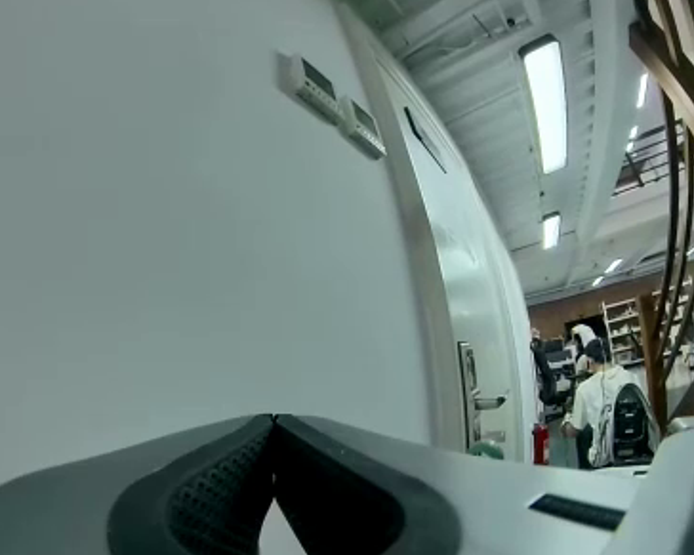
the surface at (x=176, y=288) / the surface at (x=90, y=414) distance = 8.0 centimetres
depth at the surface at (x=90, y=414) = 8.8 centimetres
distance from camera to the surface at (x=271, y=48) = 31.3 centimetres
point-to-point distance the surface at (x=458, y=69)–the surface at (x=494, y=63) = 45.7 centimetres
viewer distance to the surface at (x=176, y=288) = 14.1 centimetres
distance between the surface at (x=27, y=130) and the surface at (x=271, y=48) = 33.0 centimetres
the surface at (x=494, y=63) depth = 158.5 centimetres
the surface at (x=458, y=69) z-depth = 139.2 centimetres
